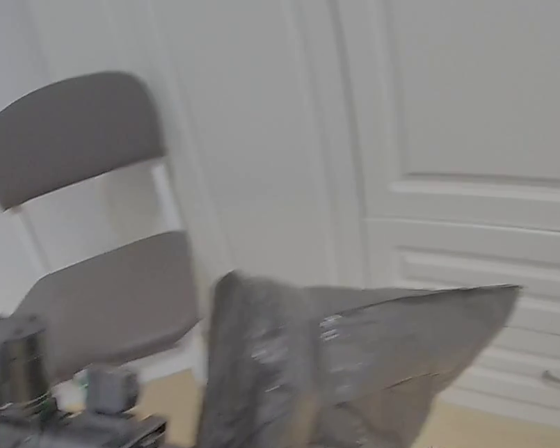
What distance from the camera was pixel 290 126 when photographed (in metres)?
0.60

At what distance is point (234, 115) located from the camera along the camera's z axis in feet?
2.12

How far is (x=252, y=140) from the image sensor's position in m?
0.65

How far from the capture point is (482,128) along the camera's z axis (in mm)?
451

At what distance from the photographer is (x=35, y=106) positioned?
24.65 inches

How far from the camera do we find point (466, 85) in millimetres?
438

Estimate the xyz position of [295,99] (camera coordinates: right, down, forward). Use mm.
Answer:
(26, -200, 572)

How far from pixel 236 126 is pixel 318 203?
204 millimetres

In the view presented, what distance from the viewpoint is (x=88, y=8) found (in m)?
0.69

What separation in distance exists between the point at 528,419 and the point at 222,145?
2.759 feet

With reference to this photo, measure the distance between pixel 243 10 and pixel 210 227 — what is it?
0.46 m

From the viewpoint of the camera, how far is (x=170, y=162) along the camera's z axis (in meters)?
0.79

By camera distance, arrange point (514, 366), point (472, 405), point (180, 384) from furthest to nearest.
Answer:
point (180, 384) → point (472, 405) → point (514, 366)

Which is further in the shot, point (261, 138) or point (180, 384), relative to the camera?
point (180, 384)

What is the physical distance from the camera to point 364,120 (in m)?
0.53

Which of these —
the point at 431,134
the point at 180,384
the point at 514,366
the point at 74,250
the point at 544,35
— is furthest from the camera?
the point at 74,250

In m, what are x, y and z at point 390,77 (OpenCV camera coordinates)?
(0.154, -0.204, 0.485)

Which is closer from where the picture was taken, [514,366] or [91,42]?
[514,366]

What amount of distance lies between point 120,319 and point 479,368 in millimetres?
653

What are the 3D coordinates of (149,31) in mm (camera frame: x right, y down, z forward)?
(-246, -382, 645)

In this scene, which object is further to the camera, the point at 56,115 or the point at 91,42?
the point at 91,42

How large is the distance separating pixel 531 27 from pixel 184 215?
0.76m
